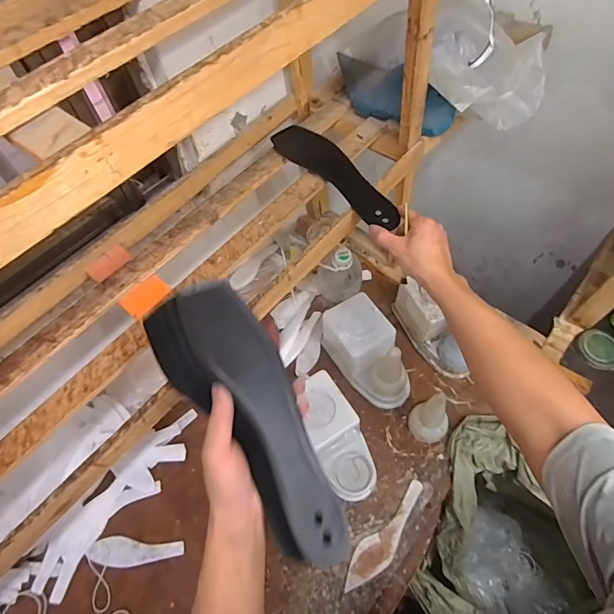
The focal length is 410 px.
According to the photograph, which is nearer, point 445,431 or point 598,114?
point 445,431

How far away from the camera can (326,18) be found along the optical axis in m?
0.369

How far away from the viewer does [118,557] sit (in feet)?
2.315

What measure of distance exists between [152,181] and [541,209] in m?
0.957

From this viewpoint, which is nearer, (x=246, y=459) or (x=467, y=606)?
(x=246, y=459)

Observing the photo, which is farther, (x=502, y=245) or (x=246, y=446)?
(x=502, y=245)

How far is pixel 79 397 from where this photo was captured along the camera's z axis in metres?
0.495

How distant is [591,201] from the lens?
1009mm

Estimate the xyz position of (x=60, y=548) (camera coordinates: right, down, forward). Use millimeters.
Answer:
(-425, 417, 713)

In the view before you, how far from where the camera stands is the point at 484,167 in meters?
1.083

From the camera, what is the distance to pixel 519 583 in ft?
3.126

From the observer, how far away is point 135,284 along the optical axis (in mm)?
582

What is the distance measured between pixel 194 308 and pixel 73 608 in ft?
2.037

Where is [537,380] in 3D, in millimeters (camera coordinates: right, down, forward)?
(245, 78, 440)

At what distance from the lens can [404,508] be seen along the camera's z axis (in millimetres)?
706

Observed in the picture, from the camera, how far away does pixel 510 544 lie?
1.000 metres

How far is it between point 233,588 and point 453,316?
0.370 metres

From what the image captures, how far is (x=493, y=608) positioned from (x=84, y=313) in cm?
109.6

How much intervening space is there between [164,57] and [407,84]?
337 mm

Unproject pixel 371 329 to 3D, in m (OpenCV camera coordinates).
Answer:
(0.117, 0.040, 0.754)

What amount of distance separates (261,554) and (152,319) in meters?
0.248

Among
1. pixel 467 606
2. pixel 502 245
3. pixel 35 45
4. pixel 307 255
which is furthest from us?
pixel 502 245

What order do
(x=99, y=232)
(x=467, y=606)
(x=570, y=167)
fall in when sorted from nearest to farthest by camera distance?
1. (x=99, y=232)
2. (x=467, y=606)
3. (x=570, y=167)
